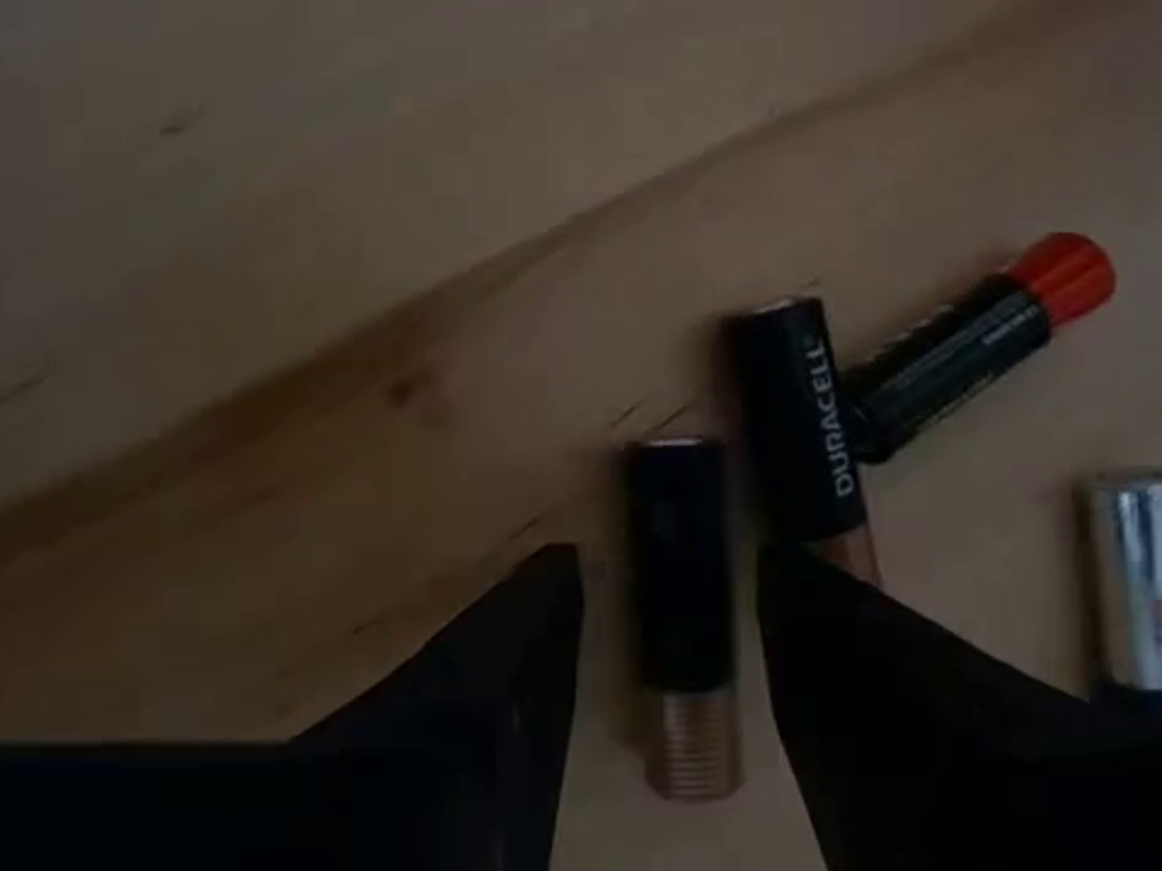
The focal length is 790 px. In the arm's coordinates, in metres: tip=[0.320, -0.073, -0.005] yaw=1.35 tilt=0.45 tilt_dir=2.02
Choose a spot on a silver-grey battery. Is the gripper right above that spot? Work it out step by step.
Silver-grey battery: pixel (1136, 523)
Going straight down, the gripper lands at: (663, 579)
Offset right in the picture: about 0.082 m
Offset up in the picture: about 0.004 m
Picture right, in the arm's axes = (cos(yaw), sin(yaw)) = (cos(1.35), sin(1.35)) = (0.219, 0.976)
Picture up, in the arm's axes = (-sin(yaw), cos(yaw)) = (-0.976, 0.219)
Move = offset right * picture right + offset up * picture up = 0.082 * (0.219, 0.976) + 0.004 * (-0.976, 0.219) = (0.014, 0.081) m
Target = tip + move = (0.320, -0.073) + (0.014, 0.081) = (0.334, 0.008) m
Length of the move = sqrt(0.014^2 + 0.081^2) = 0.082 m
Lined up (within 0.02 m)? 0.082 >= 0.02, so no
